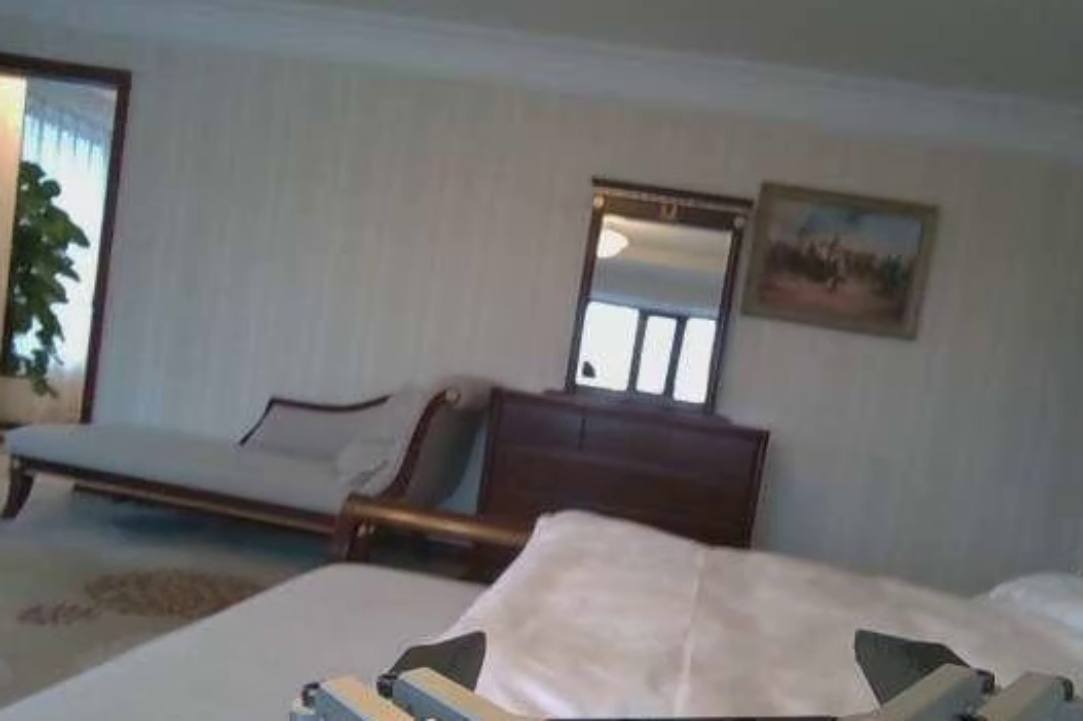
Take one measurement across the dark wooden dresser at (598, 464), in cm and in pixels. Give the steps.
Actual size ≈ 114.3 cm
Edge pixels: (485, 450), (758, 484)
Size in the image = √((758 - 485)² + (484 - 450)²) = 275 px
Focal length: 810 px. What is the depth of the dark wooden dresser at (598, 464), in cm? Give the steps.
Depth = focal length × actual size / size in the image = 810 × 114.3 / 275 = 336.7 cm
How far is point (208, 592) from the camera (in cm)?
282.1
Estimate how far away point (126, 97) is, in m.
3.90
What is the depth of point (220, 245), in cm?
391.3
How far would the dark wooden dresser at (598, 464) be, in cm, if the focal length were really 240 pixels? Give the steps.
Depth = focal length × actual size / size in the image = 240 × 114.3 / 275 = 99.8 cm
